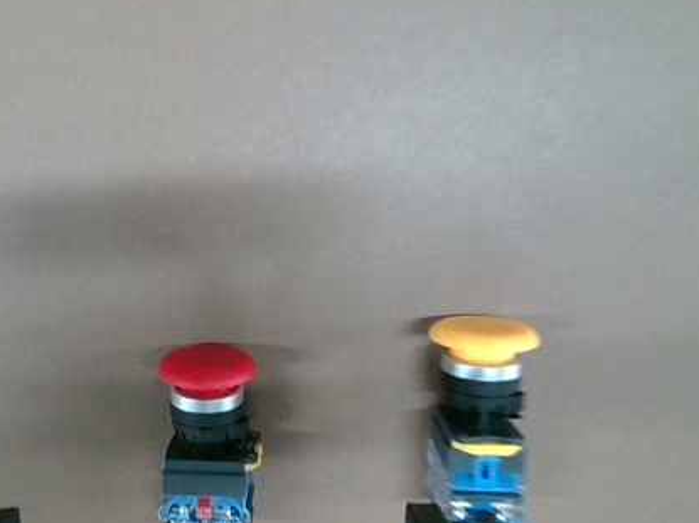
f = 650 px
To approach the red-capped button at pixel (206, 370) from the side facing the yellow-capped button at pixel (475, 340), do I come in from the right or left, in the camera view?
right

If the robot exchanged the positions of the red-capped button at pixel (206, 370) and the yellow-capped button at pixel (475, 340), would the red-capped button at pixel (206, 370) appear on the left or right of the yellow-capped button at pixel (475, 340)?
right

